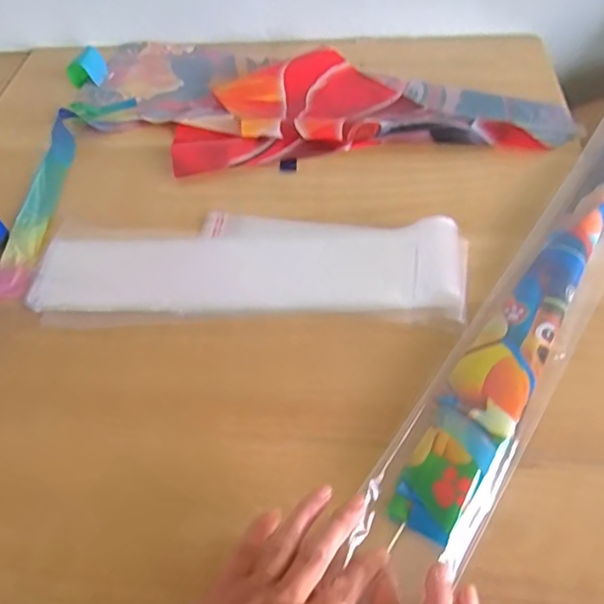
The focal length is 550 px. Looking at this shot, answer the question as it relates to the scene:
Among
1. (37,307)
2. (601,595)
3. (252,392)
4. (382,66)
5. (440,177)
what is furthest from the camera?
(382,66)

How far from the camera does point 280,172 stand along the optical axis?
0.646 m

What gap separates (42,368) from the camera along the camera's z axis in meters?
0.487

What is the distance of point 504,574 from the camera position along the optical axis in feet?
1.237

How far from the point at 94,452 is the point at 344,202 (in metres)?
0.372

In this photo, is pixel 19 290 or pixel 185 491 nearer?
pixel 185 491

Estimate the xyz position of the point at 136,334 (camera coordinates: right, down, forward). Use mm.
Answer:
(-152, 29, 499)

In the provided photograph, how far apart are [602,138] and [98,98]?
2.118 ft

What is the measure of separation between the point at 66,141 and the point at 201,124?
17.2 cm

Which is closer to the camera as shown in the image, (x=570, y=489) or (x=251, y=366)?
(x=570, y=489)

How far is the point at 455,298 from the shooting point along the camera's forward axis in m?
0.500

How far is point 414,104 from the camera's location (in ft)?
2.286

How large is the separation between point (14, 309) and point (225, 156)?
0.290 meters

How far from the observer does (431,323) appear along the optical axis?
1.613ft

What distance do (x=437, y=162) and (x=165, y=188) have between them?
12.44 inches

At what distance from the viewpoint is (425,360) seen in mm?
466

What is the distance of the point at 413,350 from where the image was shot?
47.7 cm

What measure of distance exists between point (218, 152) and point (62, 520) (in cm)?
43.3

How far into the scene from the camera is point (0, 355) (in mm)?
513

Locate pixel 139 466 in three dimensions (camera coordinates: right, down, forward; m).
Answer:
(-0.127, 0.129, 0.428)

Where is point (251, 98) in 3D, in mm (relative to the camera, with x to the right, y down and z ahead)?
(-63, -258, 692)

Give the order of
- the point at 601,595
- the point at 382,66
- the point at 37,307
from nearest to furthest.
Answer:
the point at 601,595 < the point at 37,307 < the point at 382,66

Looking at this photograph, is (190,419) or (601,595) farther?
(190,419)
